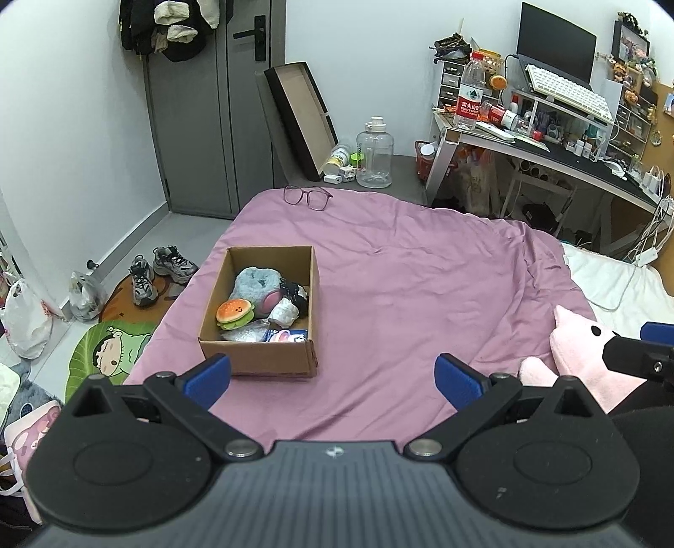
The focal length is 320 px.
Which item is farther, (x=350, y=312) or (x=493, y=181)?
(x=493, y=181)

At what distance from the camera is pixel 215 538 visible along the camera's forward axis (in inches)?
1.35

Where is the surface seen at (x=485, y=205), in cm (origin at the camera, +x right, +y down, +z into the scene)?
(58.7, -29.0, 108.8)

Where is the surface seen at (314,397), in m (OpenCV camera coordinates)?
(-0.027, 0.169, 0.432)

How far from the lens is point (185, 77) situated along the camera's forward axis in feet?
3.778

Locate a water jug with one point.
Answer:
(374, 160)

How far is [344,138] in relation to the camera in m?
1.250

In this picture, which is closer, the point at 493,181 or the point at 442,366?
the point at 442,366

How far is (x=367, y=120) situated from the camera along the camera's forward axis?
1174 mm

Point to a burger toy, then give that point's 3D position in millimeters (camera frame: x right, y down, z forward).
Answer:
[235, 312], at (-146, 47, 450)

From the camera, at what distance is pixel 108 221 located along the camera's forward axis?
1.239 metres

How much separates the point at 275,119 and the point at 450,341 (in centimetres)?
80.1

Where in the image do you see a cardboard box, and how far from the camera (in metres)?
(257, 363), 0.419 metres

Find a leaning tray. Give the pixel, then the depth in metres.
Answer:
(301,118), 0.979 metres

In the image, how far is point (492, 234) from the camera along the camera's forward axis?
73.2 centimetres

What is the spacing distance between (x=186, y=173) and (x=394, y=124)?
3.675ft

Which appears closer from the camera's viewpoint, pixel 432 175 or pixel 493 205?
pixel 432 175

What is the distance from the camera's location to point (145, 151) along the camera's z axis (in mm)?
1371

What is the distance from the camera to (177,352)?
46.8 centimetres

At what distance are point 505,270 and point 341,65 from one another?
99.0 cm

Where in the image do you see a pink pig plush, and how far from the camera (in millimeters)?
[581,354], 399 millimeters

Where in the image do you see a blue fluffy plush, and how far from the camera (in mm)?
(257, 283), 510 mm

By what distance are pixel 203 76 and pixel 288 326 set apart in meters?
1.318
